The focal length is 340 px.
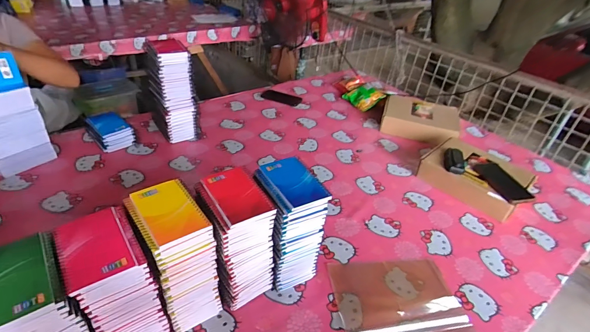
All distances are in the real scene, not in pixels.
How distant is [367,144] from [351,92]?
0.396 meters

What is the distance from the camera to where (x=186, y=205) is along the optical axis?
0.537m

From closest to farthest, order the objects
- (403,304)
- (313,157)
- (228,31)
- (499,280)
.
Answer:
(403,304)
(499,280)
(313,157)
(228,31)

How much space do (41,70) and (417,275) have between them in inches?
45.15

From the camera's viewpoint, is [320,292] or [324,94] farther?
[324,94]

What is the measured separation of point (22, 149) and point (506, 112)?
67.72 inches

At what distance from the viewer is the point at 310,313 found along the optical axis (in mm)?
670

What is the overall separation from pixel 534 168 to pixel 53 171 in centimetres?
161.2

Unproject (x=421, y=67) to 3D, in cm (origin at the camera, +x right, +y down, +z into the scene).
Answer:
(58.0, -45.4, 155.9)

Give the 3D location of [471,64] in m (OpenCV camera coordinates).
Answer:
(0.736, -0.422, 1.416)

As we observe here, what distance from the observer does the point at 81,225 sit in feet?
1.630

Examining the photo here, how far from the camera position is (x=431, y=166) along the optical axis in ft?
3.411

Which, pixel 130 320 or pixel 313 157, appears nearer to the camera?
pixel 130 320

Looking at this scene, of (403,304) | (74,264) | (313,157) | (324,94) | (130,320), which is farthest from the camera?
(324,94)

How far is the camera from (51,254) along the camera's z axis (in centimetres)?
45.6

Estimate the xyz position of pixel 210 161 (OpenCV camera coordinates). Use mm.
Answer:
(-260, -13, 1047)

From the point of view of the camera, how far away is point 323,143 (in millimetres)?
1187

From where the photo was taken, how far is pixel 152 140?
1.122m

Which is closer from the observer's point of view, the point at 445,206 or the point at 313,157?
the point at 445,206

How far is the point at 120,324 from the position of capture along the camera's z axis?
50.3 cm

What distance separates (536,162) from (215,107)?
1.212 m

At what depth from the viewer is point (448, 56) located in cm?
151.7

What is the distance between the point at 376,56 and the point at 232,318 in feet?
5.046
